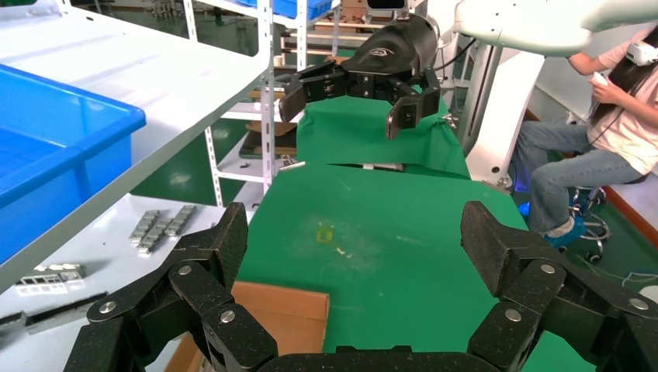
between pixel column 185, row 284 and pixel column 417, row 308 which is further from camera

pixel column 417, row 308

between pixel column 376, row 334 and the seated person at column 597, row 146 which is further from camera

the seated person at column 597, row 146

between pixel column 411, row 18 and pixel column 44, row 208 which is further from camera

pixel column 411, row 18

